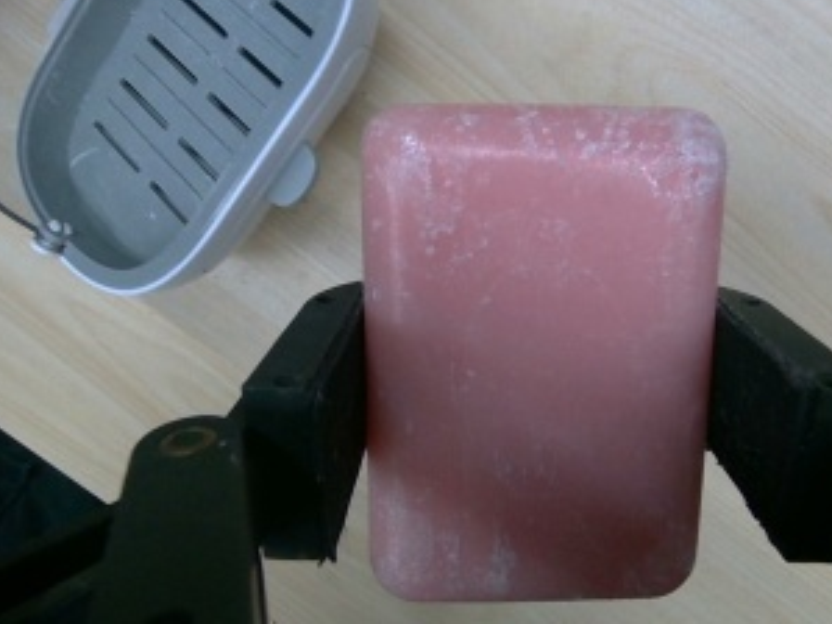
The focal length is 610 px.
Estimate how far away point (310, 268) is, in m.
0.222
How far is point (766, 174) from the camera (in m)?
0.201
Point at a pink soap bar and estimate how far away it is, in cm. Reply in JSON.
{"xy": [544, 207], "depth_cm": 7.9}
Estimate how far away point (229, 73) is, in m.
0.178
